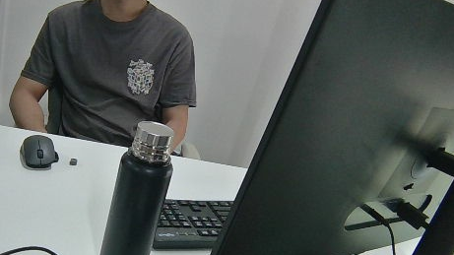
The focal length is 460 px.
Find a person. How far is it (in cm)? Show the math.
Position in the image: (109, 68)
Edge pixels: (33, 44), (194, 56)
Size in pixels = √((194 − 33)² + (56 − 44)²) = 161 px
Physical size ≈ 49.0 cm
Depth = focal length × physical size / size in pixels = 460 × 49.0 / 161 = 140.0 cm
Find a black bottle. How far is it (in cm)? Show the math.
Position in the image: (135, 206)
Edge pixels: (112, 196), (162, 207)
Size in pixels = √((162 − 112)² + (207 − 196)²) = 51 px
Physical size ≈ 6.8 cm
Depth = focal length × physical size / size in pixels = 460 × 6.8 / 51 = 61.3 cm
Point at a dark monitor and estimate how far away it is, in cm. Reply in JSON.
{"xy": [351, 127], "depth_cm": 44.5}
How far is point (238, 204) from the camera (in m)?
0.44
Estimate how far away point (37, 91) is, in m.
1.38
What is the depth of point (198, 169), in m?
1.06
